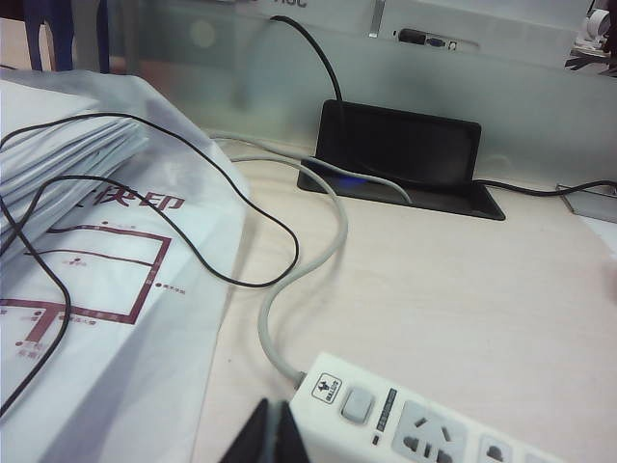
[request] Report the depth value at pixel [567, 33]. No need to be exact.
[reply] 68 centimeters
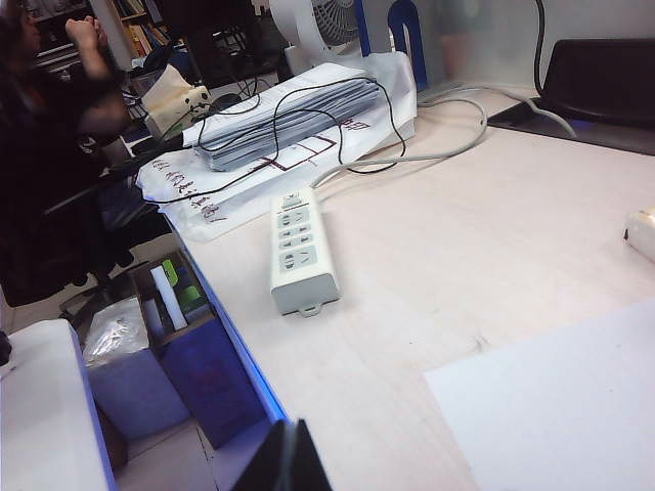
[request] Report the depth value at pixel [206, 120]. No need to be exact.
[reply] 81 centimeters
